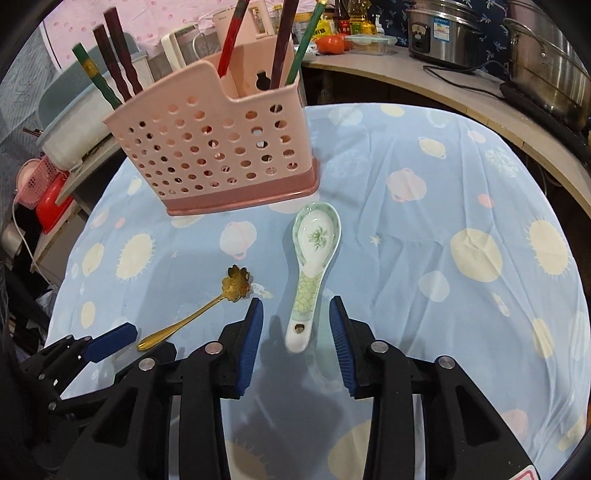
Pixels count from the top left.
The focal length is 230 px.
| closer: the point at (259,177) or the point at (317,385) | point at (317,385) |
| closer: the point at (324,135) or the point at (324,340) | point at (324,340) |
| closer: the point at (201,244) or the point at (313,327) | point at (313,327) |
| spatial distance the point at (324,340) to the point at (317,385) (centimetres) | 3 |
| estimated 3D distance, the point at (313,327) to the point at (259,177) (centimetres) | 14 |
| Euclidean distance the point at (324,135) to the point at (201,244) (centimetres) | 19 |
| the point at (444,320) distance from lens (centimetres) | 12 |
